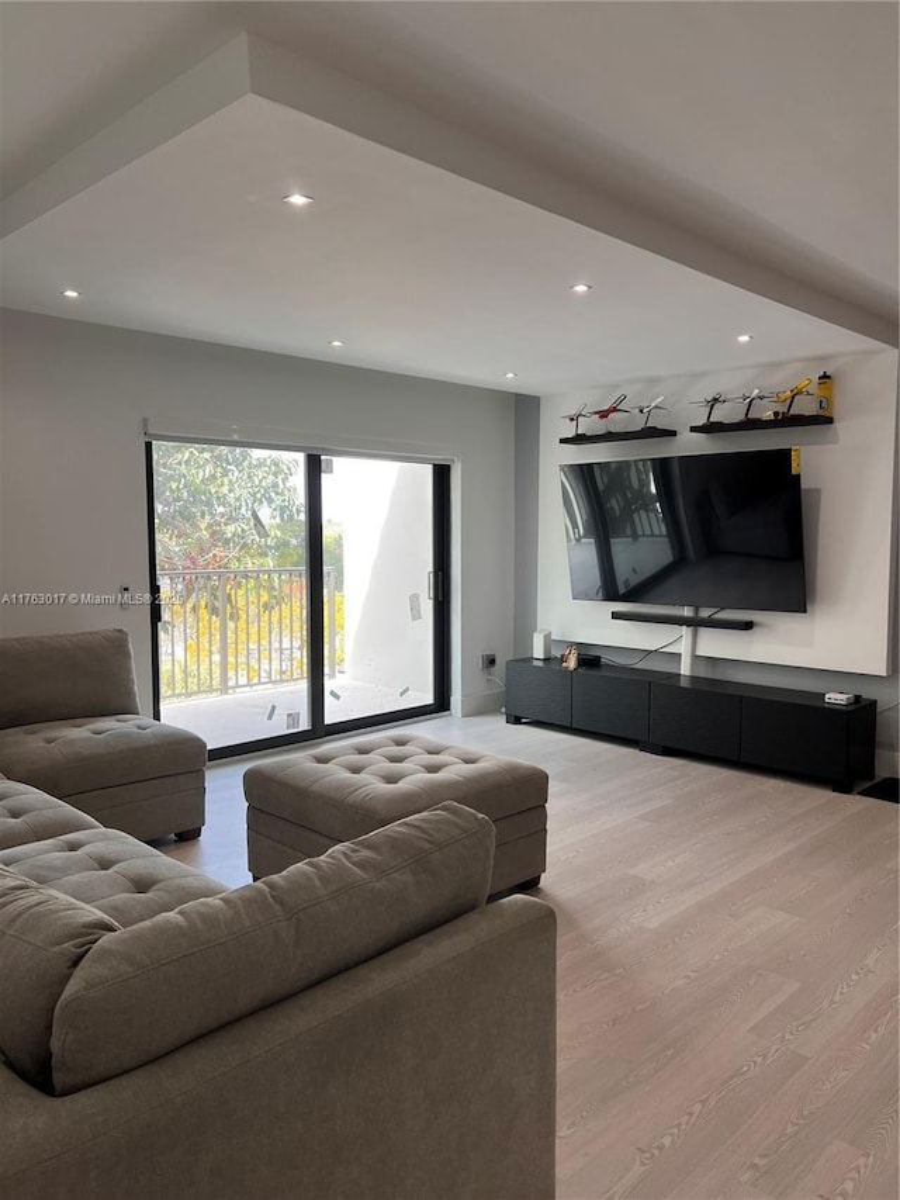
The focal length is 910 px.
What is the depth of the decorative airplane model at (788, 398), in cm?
511.3
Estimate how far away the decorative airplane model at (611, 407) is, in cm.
595.7
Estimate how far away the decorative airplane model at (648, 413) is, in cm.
578.9
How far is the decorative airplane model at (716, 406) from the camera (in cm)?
547.3
